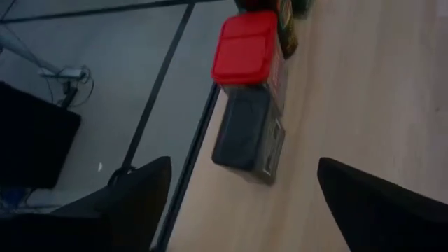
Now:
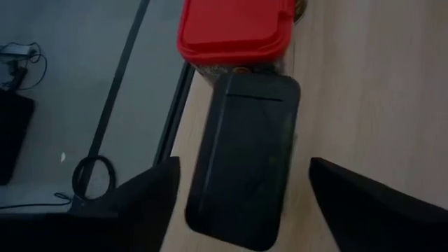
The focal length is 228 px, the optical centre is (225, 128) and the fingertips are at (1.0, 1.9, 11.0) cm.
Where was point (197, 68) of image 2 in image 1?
[222, 88]
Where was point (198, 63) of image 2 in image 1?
[223, 84]
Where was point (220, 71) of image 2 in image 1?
[233, 88]
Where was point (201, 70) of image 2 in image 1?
[224, 89]
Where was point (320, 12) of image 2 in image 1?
[305, 51]
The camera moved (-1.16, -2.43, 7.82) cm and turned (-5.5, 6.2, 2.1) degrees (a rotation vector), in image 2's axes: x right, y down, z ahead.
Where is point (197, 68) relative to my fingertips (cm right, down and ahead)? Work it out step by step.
Match in image 1: (222, 88)
Lens distortion: small
With the camera's turn undone = (222, 88) rotated by (5.5, -6.2, -2.1) degrees = (195, 65)
Shift in y = 65 − 68 = -3 px, too small to triangulate
Depth ≈ 9.5 cm
Right of the camera = (x − centre x) × depth ÷ focal length = (197 − 225) × 9.5 ÷ 228 = -1.2 cm
Down from the camera = (y − centre y) × depth ÷ focal length = (68 − 128) × 9.5 ÷ 228 = -2.5 cm
From the fingertips = (right, down, depth) − fingertips = (-1.2, -2.5, 9.5) − (1.0, 1.9, 11.0) = (-2.2, -4.4, -1.5) cm
Would the fingertips close on that exact spot? no
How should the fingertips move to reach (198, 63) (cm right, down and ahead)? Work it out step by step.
Match in image 1: (223, 84)
Lens distortion: small
With the camera's turn undone = (223, 84) rotated by (5.5, -6.2, -2.1) degrees = (196, 61)
Shift in x = 196 − 198 = -2 px, too small to triangulate
Depth ≈ 9.1 cm
Right of the camera = (x − centre x) × depth ÷ focal length = (198 − 225) × 9.1 ÷ 228 = -1.1 cm
Down from the camera = (y − centre y) × depth ÷ focal length = (63 − 128) × 9.1 ÷ 228 = -2.6 cm
From the fingertips = (right, down, depth) − fingertips = (-1.1, -2.6, 9.1) − (1.0, 1.9, 11.0) = (-2.1, -4.5, -1.9) cm
Would the fingertips close on that exact spot? no
